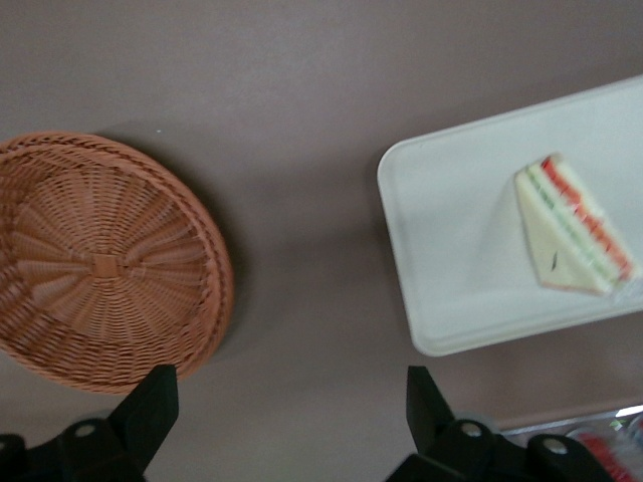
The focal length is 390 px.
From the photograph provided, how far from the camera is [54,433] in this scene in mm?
537

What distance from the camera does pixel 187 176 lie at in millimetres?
416

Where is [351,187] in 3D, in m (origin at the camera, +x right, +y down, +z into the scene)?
(0.029, -0.064, 0.422)

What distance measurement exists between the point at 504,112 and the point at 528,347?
293 millimetres

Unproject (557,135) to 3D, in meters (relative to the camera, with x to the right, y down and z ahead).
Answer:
(0.242, -0.116, 0.402)

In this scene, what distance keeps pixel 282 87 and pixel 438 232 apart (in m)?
0.23

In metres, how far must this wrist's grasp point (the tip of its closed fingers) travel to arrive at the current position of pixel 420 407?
0.06

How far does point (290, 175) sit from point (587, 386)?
0.47 metres

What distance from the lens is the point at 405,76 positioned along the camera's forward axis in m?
0.39

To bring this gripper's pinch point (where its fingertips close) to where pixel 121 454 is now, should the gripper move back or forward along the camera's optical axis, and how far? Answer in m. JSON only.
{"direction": "back", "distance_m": 0.074}

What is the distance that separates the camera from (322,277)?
0.46 metres

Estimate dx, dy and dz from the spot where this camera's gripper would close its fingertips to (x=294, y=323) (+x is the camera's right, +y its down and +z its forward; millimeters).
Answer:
(-24, 43, 315)

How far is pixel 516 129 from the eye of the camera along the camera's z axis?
0.40 metres

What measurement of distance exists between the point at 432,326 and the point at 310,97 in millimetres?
302

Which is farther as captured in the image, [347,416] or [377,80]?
[347,416]

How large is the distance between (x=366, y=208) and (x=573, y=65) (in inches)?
9.68

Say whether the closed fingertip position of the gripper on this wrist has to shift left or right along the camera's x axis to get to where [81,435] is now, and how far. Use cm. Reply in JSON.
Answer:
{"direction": "left", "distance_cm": 5.1}

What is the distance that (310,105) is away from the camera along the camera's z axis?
15.51 inches

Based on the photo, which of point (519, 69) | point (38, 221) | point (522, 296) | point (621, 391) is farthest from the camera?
point (621, 391)

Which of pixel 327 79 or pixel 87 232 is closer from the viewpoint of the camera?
pixel 327 79

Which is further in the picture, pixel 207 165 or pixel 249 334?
pixel 249 334

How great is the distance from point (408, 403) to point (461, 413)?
445 mm

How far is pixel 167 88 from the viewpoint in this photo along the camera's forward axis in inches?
15.25

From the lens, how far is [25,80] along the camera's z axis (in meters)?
0.39

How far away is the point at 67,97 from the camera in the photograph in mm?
390

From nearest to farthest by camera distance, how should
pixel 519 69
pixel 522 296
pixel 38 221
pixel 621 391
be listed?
pixel 519 69, pixel 38 221, pixel 522 296, pixel 621 391

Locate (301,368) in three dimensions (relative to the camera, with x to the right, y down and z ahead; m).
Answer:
(-0.029, 0.157, 0.501)
